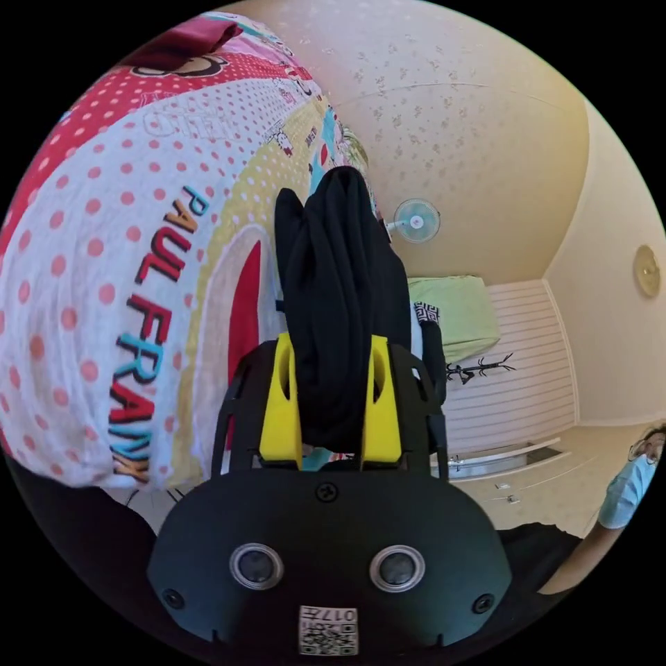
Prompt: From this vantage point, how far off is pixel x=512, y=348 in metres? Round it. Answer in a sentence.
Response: Relative to the camera, pixel x=512, y=348 sits at a depth of 1.9 metres.

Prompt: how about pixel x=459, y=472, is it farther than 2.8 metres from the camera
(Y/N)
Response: N

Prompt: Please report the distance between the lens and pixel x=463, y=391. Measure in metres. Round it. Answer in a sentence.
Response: As far as I can tell, pixel x=463, y=391 is 2.0 metres from the camera.

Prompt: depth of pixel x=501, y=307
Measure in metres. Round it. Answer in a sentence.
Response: Pixel x=501, y=307 lies at roughly 2.1 metres from the camera.

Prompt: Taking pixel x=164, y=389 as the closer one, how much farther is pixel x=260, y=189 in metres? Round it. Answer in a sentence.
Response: The depth offset of pixel x=260, y=189 relative to pixel x=164, y=389 is 0.1 metres.

